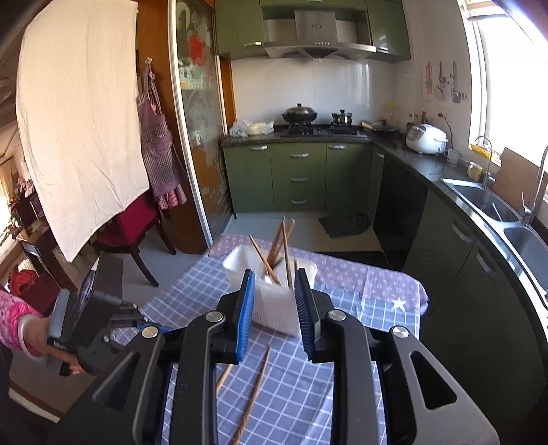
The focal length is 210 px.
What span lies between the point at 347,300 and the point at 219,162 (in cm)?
158.6

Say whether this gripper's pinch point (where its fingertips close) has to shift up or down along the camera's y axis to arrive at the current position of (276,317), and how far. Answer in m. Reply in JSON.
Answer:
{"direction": "down", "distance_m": 0.122}

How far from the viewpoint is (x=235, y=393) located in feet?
0.893

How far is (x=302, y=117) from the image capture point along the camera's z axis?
1.624m

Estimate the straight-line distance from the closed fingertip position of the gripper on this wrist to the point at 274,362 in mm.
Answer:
286

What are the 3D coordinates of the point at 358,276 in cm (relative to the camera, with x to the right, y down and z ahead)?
(21.0, 12.4, 47.7)

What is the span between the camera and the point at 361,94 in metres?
1.729

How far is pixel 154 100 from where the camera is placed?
978 mm

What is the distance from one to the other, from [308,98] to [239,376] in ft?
7.281

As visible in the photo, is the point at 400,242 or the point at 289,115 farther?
the point at 289,115

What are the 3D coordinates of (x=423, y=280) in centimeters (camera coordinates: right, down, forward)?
(77.0, 27.7, 85.0)

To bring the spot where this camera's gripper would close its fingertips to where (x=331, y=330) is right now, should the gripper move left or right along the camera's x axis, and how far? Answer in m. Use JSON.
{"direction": "right", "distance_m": 0.021}

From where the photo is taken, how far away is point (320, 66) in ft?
5.345

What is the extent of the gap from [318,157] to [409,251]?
3.391 ft

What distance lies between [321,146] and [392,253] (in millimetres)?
994

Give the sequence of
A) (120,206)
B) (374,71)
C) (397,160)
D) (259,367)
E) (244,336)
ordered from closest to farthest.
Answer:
(244,336), (259,367), (120,206), (397,160), (374,71)

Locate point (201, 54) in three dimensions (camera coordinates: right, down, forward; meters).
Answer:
(-0.536, -1.300, 1.139)

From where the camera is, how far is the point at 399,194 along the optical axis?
1.128m

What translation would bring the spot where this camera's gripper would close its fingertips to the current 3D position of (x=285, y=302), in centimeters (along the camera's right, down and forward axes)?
(1.9, 7.7, 17.2)

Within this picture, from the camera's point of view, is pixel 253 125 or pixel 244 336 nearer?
pixel 244 336

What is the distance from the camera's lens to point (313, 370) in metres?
0.303

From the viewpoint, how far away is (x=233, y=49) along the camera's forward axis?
1.313 metres

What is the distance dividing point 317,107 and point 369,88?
62.3cm

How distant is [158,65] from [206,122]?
0.618 metres

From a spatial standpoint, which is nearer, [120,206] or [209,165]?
[120,206]

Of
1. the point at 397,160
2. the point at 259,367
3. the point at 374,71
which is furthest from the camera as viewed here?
the point at 374,71

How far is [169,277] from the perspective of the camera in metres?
1.490
